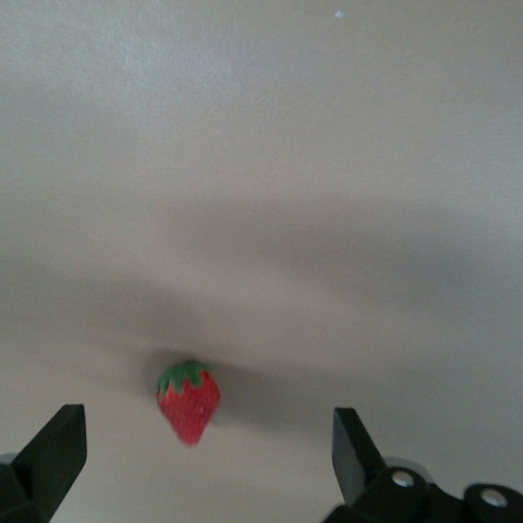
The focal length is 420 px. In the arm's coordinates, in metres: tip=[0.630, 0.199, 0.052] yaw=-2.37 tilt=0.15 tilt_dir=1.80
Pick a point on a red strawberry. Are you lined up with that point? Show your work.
Red strawberry: pixel (186, 387)
Spot straight below the gripper: (227, 353)
Gap right in the image ≈ -0.018 m
Gap up in the image ≈ -0.008 m
Image right, in the arm's axes = (cos(yaw), sin(yaw)) = (cos(-2.37), sin(-2.37)) = (-0.717, -0.697)
Image up, in the arm's axes = (-sin(yaw), cos(yaw)) = (0.697, -0.717)
Move = gap right * image right + gap up * image up = -0.018 * (-0.717, -0.697) + (-0.008) * (0.697, -0.717) = (0.007, 0.018) m
New position = tip + move = (0.630, 0.199) + (0.007, 0.018) = (0.637, 0.217) m
Distance to move = sqrt(0.007^2 + 0.018^2) = 0.019 m
Lined up (within 0.02 m)? 0.019 < 0.02, so yes
